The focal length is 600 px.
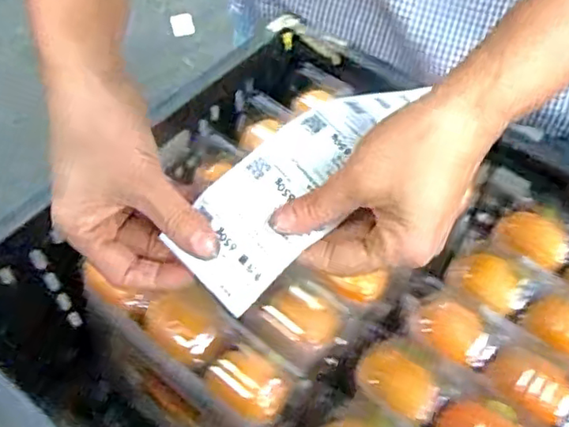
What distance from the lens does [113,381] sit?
0.545 metres

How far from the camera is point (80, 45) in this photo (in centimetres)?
30.2

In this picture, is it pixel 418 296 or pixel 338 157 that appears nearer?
pixel 338 157

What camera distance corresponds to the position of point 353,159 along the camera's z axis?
0.284 metres

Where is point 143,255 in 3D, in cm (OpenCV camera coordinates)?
(-7.8, 2.4, 33.3)

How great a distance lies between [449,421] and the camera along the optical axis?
1.272ft

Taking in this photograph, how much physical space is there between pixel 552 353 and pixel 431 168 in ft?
0.707

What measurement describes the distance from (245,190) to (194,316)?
12.2 cm

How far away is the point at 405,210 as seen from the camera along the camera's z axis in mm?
278

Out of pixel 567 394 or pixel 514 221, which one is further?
pixel 514 221

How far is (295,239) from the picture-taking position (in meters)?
0.313

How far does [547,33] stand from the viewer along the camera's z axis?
0.848 feet

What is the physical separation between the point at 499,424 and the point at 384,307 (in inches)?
4.62

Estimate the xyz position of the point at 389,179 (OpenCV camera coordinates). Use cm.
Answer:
(4.9, -1.6, 27.8)

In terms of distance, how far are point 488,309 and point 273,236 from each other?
0.674ft

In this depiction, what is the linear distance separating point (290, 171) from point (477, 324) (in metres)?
0.200

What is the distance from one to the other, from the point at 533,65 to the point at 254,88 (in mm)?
338

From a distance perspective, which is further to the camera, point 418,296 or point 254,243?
point 418,296

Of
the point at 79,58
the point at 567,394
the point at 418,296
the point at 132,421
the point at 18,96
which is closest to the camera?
the point at 79,58

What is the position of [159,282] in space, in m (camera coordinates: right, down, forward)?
(-0.068, 0.037, 0.324)

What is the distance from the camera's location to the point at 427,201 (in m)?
0.278

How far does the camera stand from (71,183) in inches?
11.87

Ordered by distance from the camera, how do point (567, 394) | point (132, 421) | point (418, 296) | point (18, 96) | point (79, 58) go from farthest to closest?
point (18, 96) → point (132, 421) → point (418, 296) → point (567, 394) → point (79, 58)
